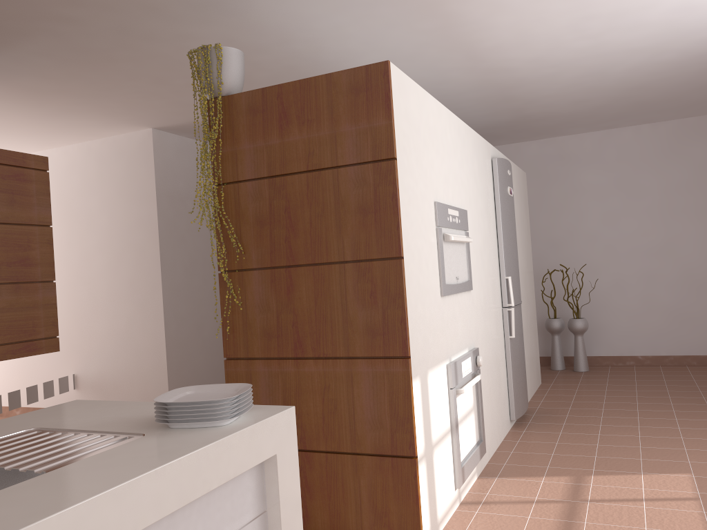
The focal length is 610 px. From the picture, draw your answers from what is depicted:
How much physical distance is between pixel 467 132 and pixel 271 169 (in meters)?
1.47

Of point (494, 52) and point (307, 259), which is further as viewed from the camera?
point (494, 52)

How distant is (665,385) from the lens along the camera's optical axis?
5.33 meters

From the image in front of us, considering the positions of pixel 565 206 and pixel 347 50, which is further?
pixel 565 206

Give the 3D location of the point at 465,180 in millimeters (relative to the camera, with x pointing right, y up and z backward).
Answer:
(650, 490, -3547)

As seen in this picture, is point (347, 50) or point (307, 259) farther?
point (347, 50)

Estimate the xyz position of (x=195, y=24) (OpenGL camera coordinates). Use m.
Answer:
(-0.82, 1.25, -3.18)

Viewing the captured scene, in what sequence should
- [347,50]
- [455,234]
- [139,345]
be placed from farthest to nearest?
1. [139,345]
2. [347,50]
3. [455,234]

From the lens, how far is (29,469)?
125 centimetres

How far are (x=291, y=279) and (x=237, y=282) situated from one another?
10.9 inches

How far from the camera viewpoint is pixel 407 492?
2.46 meters

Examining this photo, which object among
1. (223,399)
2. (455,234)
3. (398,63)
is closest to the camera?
(223,399)

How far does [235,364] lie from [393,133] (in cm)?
125

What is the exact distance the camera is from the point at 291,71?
13.1 ft

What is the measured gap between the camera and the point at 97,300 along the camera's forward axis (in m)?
5.45

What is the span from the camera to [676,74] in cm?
466

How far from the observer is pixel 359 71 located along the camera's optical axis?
252cm

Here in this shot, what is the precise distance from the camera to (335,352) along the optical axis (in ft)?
8.46

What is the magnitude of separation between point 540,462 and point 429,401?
1.25 m

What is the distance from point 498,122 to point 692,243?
237 centimetres

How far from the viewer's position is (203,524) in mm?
1350

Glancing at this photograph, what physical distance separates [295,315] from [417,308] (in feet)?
1.74

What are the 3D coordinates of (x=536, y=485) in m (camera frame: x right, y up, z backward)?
(0.94, -1.13, -3.15)
